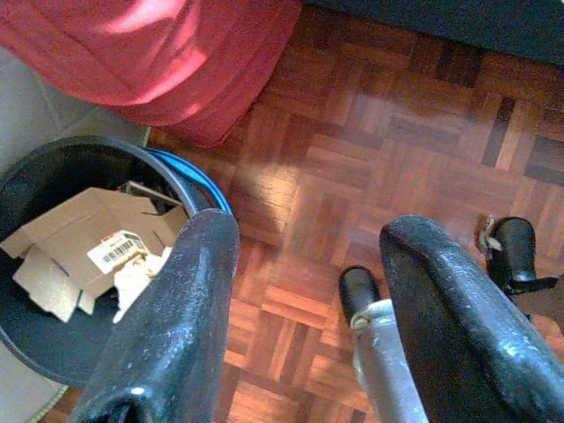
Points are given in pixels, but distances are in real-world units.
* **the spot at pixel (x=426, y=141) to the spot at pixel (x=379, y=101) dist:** 0.114 m
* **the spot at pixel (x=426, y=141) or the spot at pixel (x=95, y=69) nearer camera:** the spot at pixel (x=95, y=69)
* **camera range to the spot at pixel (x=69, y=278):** 0.548 m
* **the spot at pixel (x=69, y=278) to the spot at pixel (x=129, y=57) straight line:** 0.367 m
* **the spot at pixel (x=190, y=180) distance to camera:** 0.507 m
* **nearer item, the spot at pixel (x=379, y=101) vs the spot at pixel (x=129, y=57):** the spot at pixel (x=129, y=57)
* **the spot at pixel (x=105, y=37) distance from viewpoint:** 0.322 m
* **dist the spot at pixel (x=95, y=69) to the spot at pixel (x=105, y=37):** 0.045 m
